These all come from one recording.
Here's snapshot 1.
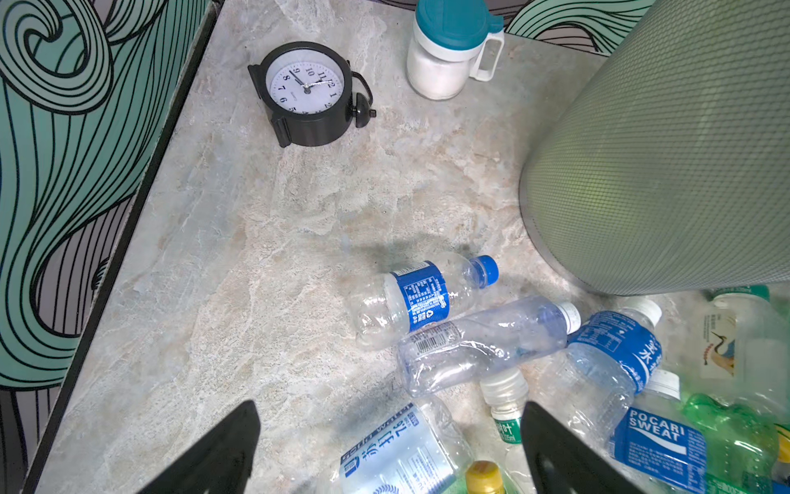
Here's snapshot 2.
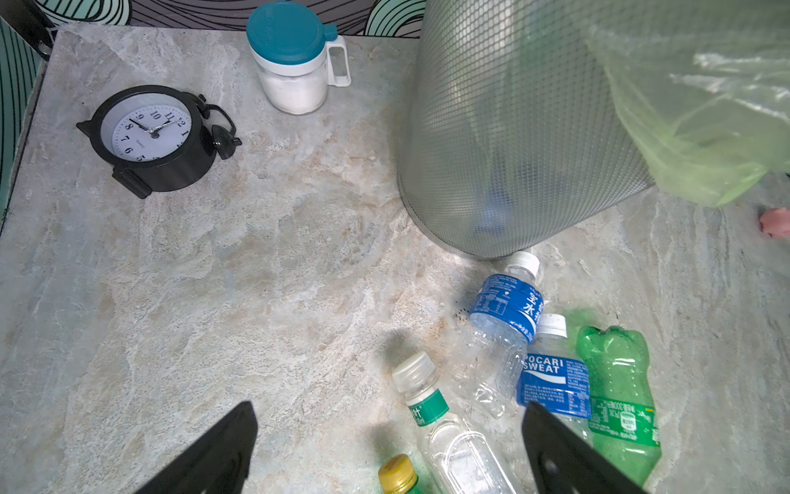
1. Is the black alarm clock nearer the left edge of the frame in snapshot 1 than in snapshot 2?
no
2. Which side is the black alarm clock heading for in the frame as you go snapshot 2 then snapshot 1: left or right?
right
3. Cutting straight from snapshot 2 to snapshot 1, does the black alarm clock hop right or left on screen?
right
